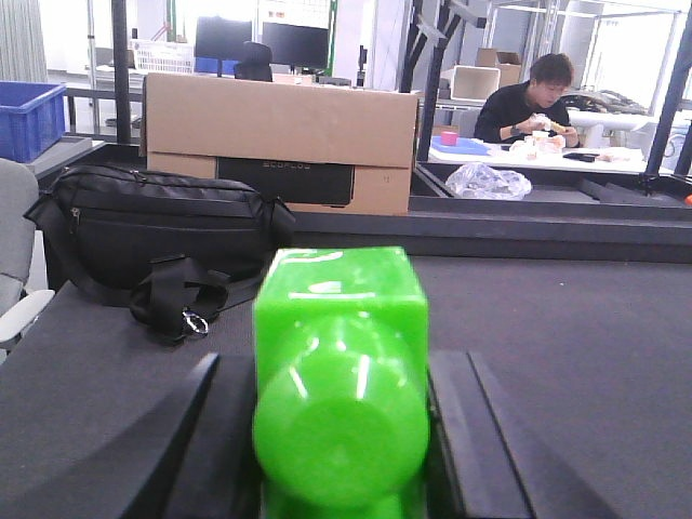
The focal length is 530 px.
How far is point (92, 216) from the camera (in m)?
0.729
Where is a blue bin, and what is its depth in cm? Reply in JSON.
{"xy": [32, 110], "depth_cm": 135.7}
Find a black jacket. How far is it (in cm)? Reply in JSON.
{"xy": [505, 108], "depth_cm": 249.3}
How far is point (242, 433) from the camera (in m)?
0.084
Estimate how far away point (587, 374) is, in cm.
65.7
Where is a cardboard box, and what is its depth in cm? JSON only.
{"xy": [325, 148], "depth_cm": 91.6}
